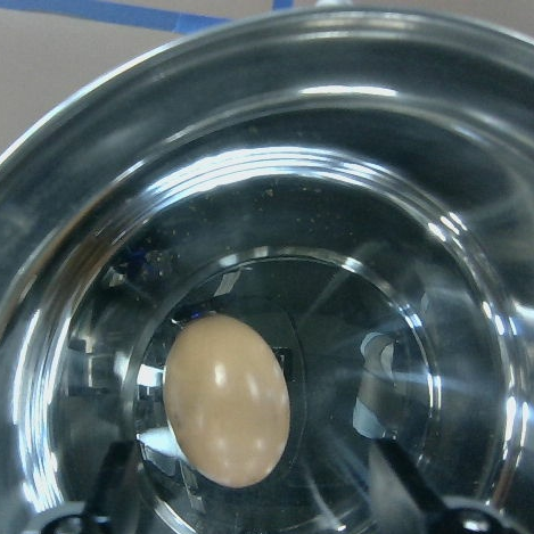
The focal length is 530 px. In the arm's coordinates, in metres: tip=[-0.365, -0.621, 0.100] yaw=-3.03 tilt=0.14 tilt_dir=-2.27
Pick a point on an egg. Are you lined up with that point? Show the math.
Egg: pixel (226, 392)
Where the gripper would land: (242, 447)
Gap right in the image ≈ -0.005 m
Gap up in the image ≈ 0.017 m
Image right, in the arm's axes = (cos(yaw), sin(yaw)) = (cos(-3.03), sin(-3.03)) = (-0.994, -0.111)
Image up, in the arm's axes = (-sin(yaw), cos(yaw)) = (0.111, -0.994)
Move = gap right · image right + gap up · image up = -0.005 · (-0.994, -0.111) + 0.017 · (0.111, -0.994) = (0.007, -0.016) m
Target = tip + move = (-0.365, -0.621) + (0.007, -0.016) = (-0.358, -0.637) m
Distance to move = √(0.007² + (-0.016)²) = 0.017 m
Lined up (within 0.02 m)? 0.017 < 0.02, so yes
